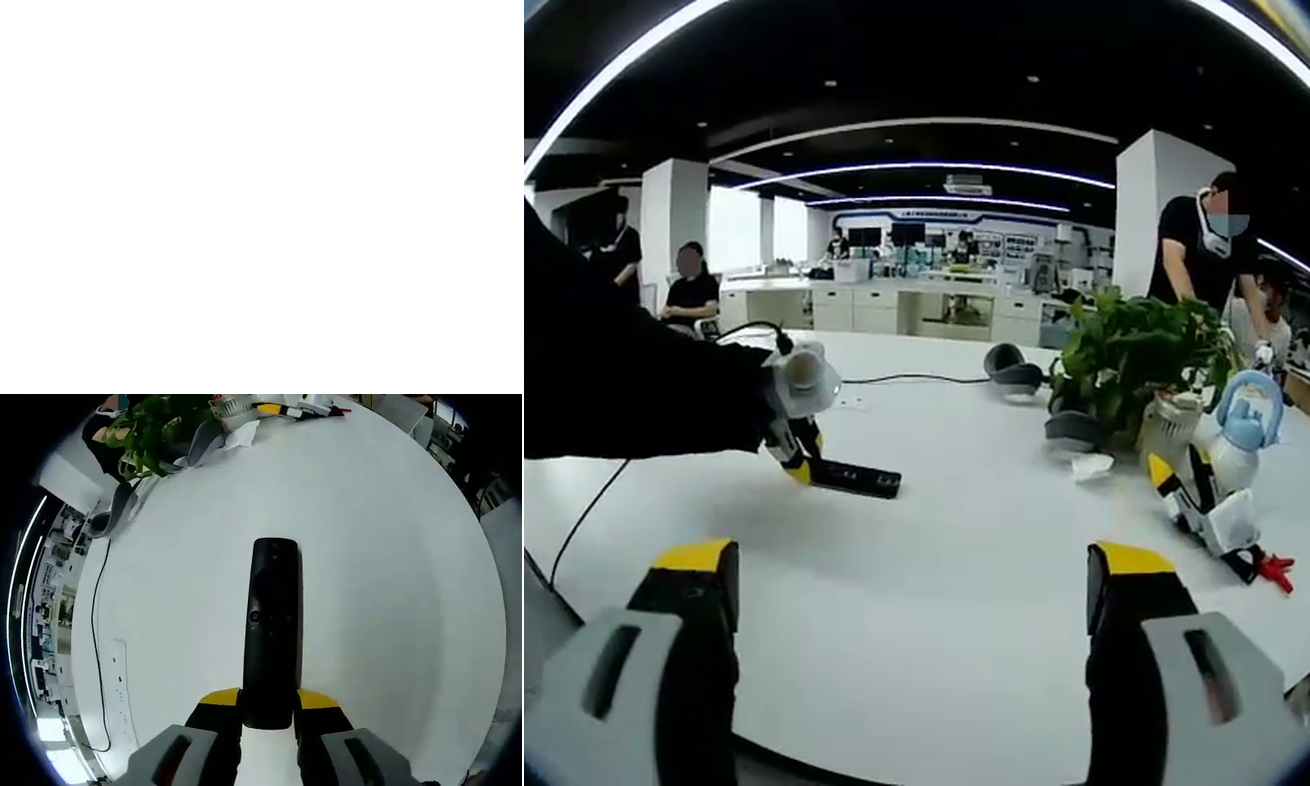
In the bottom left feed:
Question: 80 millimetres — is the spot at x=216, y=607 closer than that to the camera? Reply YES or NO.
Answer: NO

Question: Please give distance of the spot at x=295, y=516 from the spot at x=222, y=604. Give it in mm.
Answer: Approximately 110 millimetres

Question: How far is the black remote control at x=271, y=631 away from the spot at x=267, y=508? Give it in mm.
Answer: Approximately 128 millimetres

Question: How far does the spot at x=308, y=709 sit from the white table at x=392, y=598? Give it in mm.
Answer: Approximately 107 millimetres

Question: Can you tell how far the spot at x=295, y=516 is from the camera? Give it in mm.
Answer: Approximately 153 millimetres

